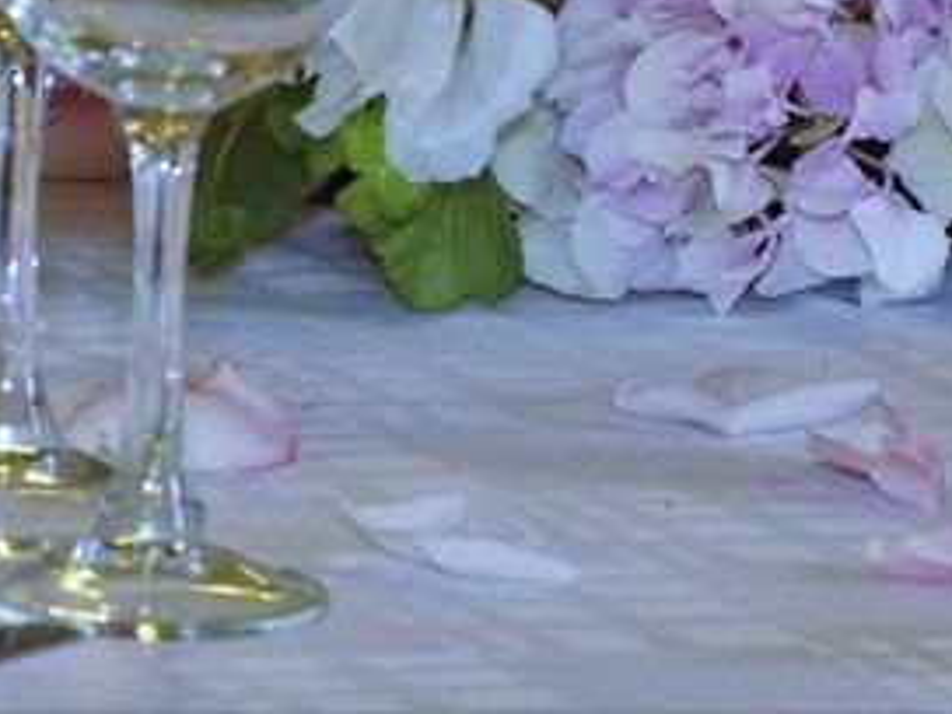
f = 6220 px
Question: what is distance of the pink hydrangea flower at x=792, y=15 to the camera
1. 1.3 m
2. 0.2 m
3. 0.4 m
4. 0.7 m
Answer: 1. 1.3 m

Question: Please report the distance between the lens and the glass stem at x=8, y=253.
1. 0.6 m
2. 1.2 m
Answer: 2. 1.2 m

